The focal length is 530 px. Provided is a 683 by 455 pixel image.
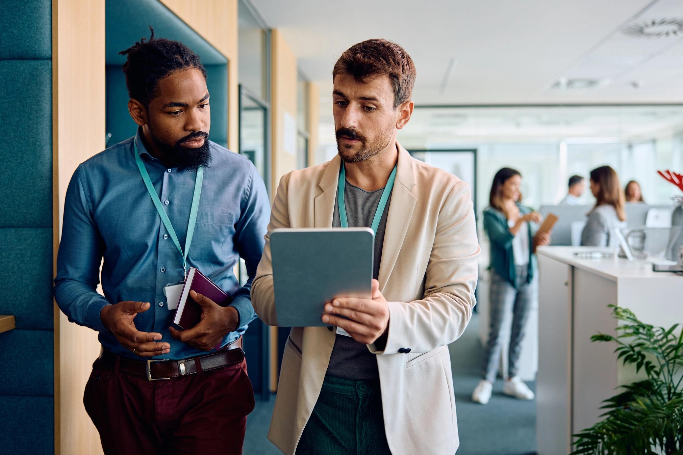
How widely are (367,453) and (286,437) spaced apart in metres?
0.20

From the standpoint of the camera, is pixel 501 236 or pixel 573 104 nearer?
pixel 501 236

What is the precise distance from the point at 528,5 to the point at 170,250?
384 centimetres

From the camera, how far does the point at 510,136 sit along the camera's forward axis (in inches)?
347

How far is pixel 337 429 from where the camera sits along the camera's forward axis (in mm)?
1234

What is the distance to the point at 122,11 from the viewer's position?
7.89 ft

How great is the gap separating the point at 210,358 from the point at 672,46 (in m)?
5.80

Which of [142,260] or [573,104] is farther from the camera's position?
[573,104]

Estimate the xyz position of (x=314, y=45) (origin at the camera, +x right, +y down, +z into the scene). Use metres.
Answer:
(-0.27, -1.88, 5.39)

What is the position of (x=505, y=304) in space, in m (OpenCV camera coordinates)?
(1.21, 0.57, 3.89)

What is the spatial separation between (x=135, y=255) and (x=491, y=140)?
323 inches

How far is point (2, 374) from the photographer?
1716mm

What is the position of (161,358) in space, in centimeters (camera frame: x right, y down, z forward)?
(-47, 34, 139)

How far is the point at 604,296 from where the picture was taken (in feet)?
6.68

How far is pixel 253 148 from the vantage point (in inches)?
170

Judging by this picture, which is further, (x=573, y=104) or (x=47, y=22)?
(x=573, y=104)

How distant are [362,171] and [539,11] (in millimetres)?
3762

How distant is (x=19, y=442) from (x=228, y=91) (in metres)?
2.23

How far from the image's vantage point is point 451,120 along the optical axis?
8954 mm

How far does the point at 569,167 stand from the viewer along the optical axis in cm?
865

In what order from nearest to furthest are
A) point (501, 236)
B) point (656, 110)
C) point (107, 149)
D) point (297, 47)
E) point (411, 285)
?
point (411, 285)
point (107, 149)
point (501, 236)
point (297, 47)
point (656, 110)

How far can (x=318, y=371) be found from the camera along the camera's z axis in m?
1.22

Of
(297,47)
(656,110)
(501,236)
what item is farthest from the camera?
(656,110)
